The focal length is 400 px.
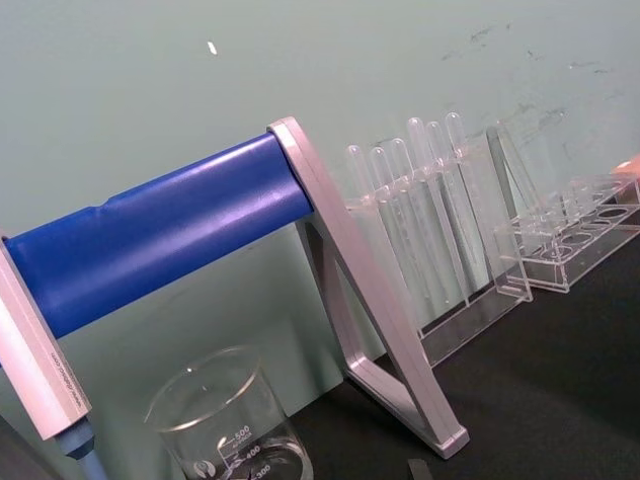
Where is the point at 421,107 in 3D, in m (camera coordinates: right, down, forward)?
(0.131, -0.171, 0.510)

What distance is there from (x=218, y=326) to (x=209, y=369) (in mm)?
142

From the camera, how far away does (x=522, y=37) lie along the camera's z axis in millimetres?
570

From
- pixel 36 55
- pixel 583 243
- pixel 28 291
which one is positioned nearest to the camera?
pixel 28 291

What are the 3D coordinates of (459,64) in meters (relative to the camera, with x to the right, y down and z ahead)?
(0.187, -0.236, 0.527)

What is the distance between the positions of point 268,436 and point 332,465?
11.4 cm

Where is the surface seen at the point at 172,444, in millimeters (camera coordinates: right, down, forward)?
(-93, 128, 251)

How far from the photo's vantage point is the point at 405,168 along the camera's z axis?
439 millimetres

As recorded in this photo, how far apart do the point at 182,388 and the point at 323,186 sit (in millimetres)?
174

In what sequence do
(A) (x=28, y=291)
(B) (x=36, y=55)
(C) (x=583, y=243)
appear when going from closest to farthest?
(A) (x=28, y=291) < (B) (x=36, y=55) < (C) (x=583, y=243)

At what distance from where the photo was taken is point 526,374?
36.8cm

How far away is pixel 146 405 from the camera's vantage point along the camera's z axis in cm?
41.2

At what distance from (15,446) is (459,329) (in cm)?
40.3

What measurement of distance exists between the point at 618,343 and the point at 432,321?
0.600ft

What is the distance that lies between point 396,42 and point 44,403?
0.49 meters

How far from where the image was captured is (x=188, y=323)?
1.382ft

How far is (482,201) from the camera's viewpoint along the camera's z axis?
0.48 m

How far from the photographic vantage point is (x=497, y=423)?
33.3 centimetres

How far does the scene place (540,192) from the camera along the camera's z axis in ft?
1.98

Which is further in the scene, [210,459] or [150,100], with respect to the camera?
[150,100]

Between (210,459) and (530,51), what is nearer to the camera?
(210,459)

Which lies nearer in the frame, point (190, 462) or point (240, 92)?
point (190, 462)

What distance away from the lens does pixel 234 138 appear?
424 mm
